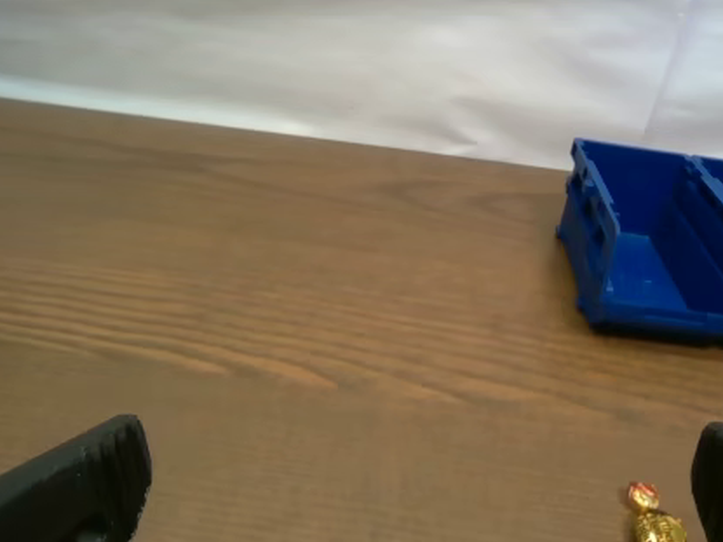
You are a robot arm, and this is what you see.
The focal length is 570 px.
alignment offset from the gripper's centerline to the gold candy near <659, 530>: Right: 10.9cm / down: 16.0cm
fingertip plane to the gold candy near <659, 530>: 11.1cm
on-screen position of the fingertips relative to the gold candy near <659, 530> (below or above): Above
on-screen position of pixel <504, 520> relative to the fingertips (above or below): Below
